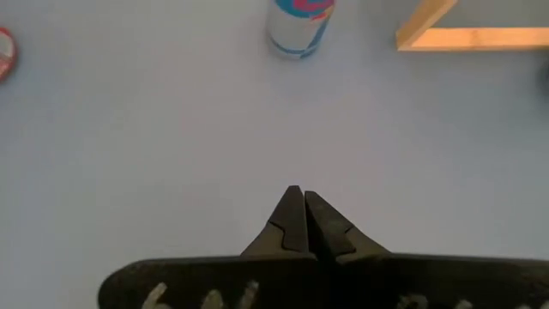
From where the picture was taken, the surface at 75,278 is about 20.8 cm away.
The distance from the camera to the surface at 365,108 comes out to 26.2 cm.
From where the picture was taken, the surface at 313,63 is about 26.5 cm away.
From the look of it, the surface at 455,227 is 24.4 cm from the camera.
